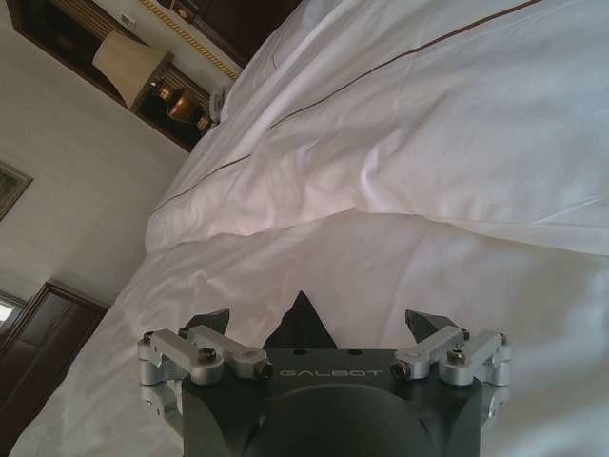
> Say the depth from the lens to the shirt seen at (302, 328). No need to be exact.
0.36 m
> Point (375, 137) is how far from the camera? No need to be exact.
0.34 m
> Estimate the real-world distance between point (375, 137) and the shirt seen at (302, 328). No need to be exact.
0.19 m
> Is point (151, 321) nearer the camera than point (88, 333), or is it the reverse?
point (151, 321)
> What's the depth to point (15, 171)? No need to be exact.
2.89 m
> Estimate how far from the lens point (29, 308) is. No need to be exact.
2.53 m
